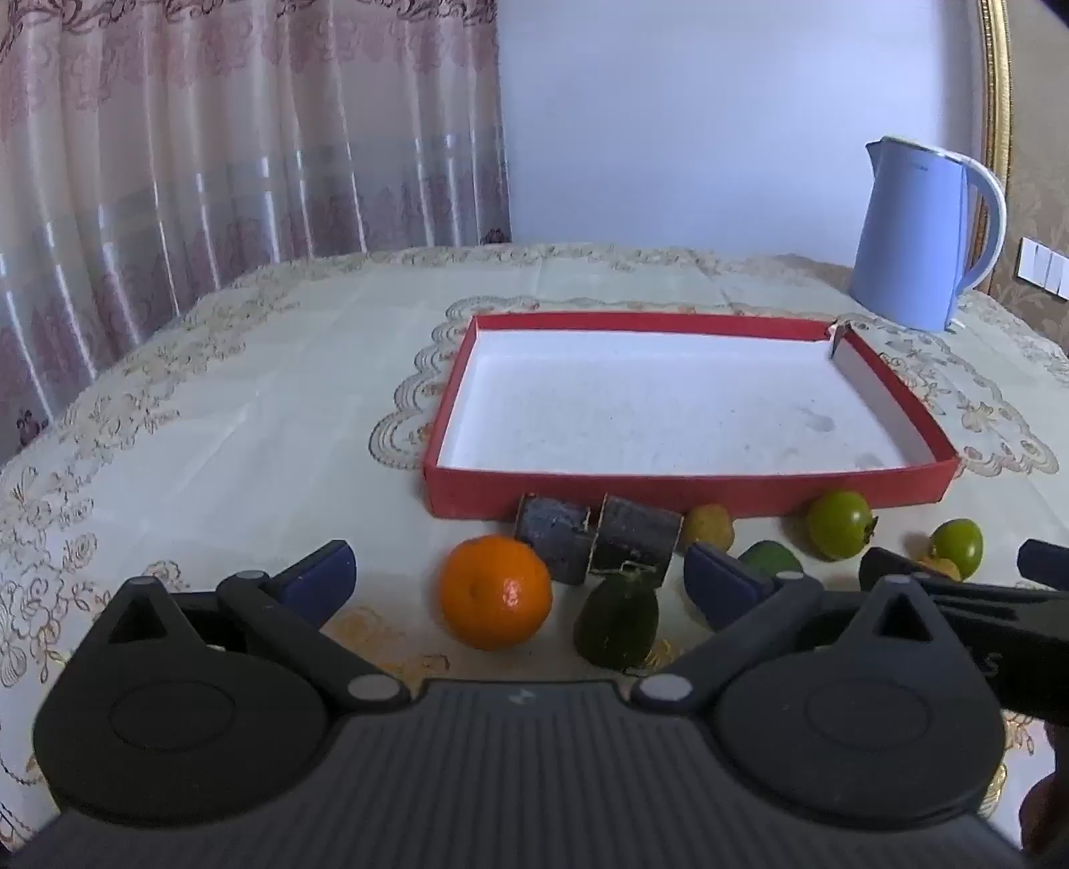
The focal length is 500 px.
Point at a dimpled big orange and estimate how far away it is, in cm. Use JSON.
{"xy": [495, 589], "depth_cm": 17.1}
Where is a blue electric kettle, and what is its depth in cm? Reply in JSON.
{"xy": [907, 279], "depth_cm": 44.2}
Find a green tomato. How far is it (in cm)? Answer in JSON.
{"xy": [840, 523], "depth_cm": 19.7}
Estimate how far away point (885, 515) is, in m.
0.227
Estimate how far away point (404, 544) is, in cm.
23.4
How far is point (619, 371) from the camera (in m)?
0.361
